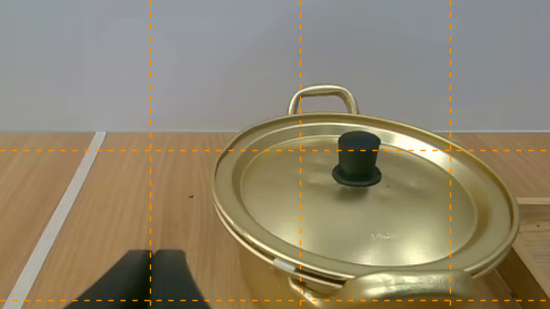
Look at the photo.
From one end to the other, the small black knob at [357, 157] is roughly 0.032 metres.
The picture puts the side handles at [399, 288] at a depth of 0.202 metres.
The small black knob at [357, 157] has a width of 0.020 metres.
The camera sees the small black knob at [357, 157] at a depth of 0.260 metres.
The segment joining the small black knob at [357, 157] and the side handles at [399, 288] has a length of 0.081 metres.
